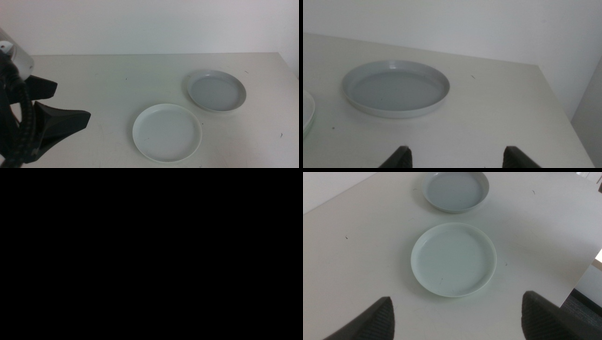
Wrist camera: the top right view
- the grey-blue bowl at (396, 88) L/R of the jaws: left
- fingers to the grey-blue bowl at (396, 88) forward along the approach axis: 32.7 centimetres
